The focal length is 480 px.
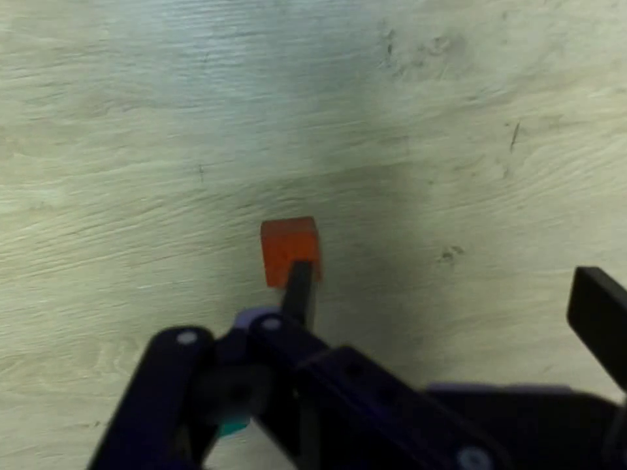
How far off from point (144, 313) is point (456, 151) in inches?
10.49

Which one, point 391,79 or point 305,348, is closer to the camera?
point 305,348

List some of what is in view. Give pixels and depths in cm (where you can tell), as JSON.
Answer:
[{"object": "green cube", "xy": [233, 427]}, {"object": "orange cube", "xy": [289, 244], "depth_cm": 32.1}]

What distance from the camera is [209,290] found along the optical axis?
14.53 inches

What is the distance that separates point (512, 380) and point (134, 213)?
1.125 ft

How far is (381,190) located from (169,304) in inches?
7.15

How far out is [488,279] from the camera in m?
0.390

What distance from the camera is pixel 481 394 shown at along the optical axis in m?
0.094

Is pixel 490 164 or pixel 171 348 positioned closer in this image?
pixel 171 348

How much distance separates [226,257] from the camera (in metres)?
0.364

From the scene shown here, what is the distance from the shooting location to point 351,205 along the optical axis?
0.364 m

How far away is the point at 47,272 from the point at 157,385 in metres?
0.304

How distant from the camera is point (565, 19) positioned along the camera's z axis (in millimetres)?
344

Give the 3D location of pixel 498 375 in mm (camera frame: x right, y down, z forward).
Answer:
(163, 124, 413)

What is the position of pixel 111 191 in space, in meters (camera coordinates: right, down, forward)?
(-0.140, -0.030, 0.344)

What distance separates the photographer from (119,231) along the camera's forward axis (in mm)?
351

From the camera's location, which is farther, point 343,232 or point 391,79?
point 343,232

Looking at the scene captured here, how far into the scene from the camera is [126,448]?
0.080m
